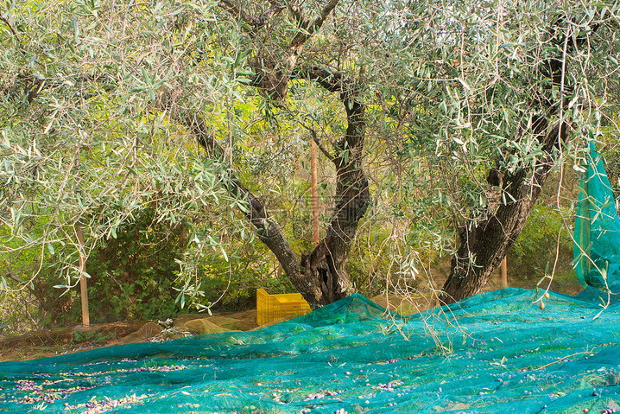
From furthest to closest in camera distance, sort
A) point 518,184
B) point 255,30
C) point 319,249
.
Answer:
point 319,249 → point 518,184 → point 255,30

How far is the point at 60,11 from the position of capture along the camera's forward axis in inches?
123

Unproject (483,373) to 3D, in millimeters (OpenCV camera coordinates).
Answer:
(1075, 1030, 3614)

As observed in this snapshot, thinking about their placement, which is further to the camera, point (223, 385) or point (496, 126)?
point (223, 385)

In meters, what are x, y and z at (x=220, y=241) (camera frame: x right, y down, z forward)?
(-0.47, 0.18, 3.06)

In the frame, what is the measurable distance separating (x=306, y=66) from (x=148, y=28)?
1893 mm

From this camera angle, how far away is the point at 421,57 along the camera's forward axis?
9.85ft

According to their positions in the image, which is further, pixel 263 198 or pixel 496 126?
pixel 263 198

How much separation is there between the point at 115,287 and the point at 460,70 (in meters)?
6.09

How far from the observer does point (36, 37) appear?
3.29 m

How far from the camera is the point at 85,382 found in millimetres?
4184

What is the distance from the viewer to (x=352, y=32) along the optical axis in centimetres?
371

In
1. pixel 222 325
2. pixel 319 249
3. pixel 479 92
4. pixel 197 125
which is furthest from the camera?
pixel 222 325

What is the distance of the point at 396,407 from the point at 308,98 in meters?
2.06

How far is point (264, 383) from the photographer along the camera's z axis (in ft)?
12.4

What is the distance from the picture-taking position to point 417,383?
11.8ft

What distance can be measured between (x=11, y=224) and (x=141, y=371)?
210 cm

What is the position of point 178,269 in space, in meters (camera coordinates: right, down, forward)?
(-1.69, 0.80, 7.56)

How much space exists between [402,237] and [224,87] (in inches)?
45.9

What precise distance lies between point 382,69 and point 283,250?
258 centimetres

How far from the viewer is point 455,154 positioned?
9.21 feet

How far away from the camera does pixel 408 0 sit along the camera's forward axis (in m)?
3.32
